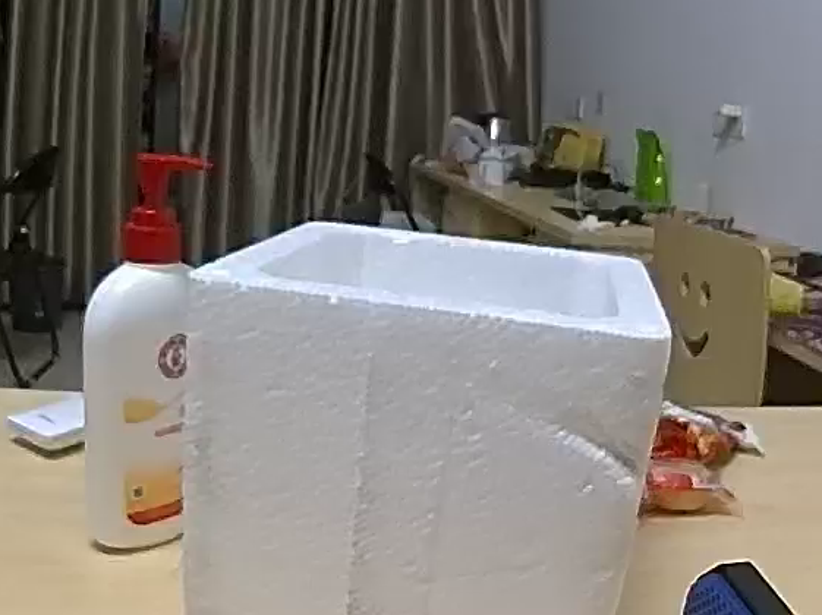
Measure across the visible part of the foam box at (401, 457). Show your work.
Actual size ≈ 17.0 cm
Endpoints: (188, 428), (641, 490)
Apparent size = sqrt((641 - 188)^2 + (490 - 428)^2) = 457 px
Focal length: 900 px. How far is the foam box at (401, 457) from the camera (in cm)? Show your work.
Depth = focal length * actual size / apparent size = 900 * 17.0 / 457 = 33.5 cm
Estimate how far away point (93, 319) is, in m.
0.417
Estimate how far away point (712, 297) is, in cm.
113.7
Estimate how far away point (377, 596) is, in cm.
33.5
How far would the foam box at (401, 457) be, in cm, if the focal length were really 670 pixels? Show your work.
Depth = focal length * actual size / apparent size = 670 * 17.0 / 457 = 24.9 cm
